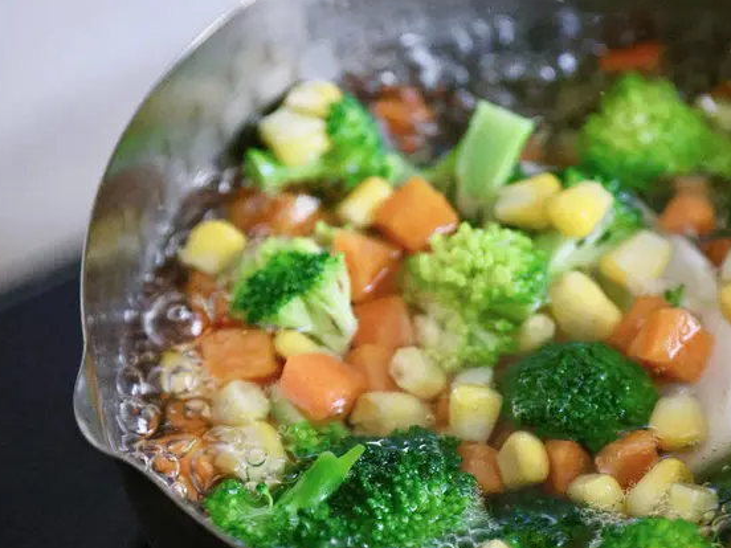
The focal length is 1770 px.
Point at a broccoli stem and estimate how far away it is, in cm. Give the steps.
Position in the image: (487, 155)
Endpoints: (464, 213), (506, 110)
Apparent span = √((506 - 464)² + (213 - 110)²) = 111 px
Real span ≈ 1.9 cm
Depth = focal length · real span / apparent span = 1770 · 1.9 / 111 = 30.3 cm
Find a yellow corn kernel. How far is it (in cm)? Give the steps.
Position in the image: (388, 412)
Endpoints: (348, 416), (429, 409)
Apparent span = √((429 - 348)² + (416 - 409)²) = 81 px
Real span ≈ 1.3 cm
Depth = focal length · real span / apparent span = 1770 · 1.3 / 81 = 28.4 cm
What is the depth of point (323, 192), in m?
0.307
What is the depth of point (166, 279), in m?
0.289
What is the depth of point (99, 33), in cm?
31.6
